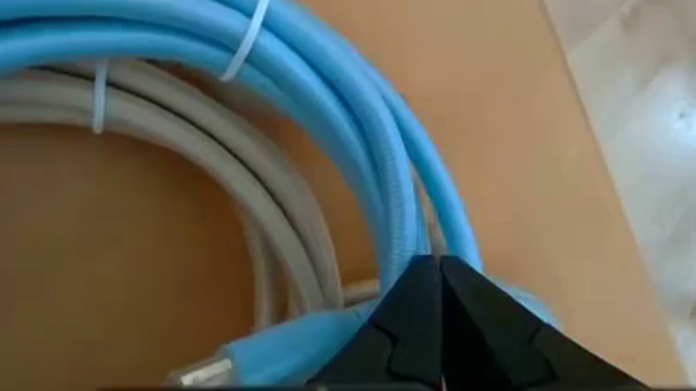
Input: From this vantage point, how far off is the grey coil at (244, 167)? In m, please. Just the number.
Output: 0.127
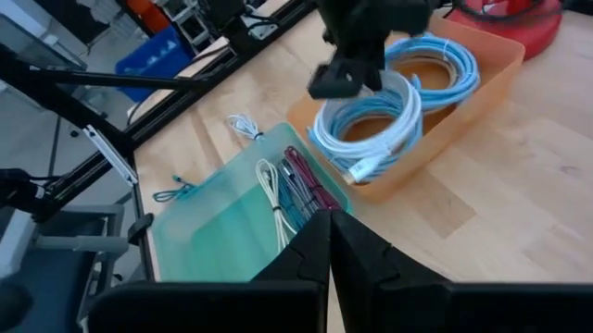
Input: From this vantage point, how far off is point (525, 278)? In m, please. Just the number.
Output: 0.288
